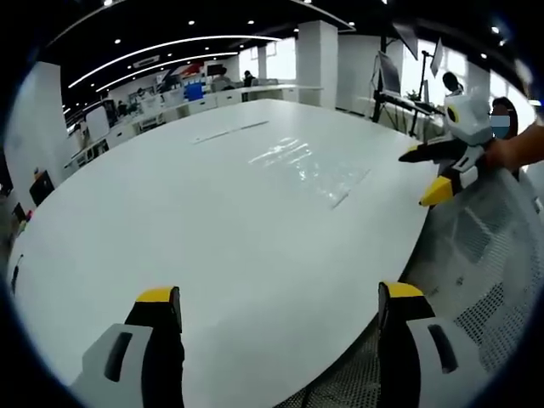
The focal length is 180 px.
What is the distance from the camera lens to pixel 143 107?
5.146ft

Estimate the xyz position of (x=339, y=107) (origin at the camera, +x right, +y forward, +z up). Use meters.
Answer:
(1.709, 4.215, 2.675)

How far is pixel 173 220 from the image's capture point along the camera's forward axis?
0.24m

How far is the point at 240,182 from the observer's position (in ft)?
1.02

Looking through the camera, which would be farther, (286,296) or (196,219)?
(196,219)

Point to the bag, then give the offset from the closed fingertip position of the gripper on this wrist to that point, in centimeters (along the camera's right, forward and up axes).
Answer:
(310, 170), offset (6.7, 21.5, 11.7)

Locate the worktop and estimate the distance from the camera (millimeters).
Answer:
(170, 221), 239 millimeters

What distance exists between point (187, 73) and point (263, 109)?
228.60 inches

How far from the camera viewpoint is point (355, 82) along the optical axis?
3.50 m

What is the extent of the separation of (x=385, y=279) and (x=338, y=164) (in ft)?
0.85

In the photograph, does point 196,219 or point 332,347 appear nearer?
point 332,347

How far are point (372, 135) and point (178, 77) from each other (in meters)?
5.80

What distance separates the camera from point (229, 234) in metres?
0.22

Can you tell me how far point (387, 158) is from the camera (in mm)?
397

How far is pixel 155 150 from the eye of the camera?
1.632ft

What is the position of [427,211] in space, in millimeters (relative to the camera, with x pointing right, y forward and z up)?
(274, 243, -11)

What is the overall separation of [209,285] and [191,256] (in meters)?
0.05

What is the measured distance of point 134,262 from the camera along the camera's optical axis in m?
0.18

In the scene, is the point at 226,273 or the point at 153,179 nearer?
the point at 226,273
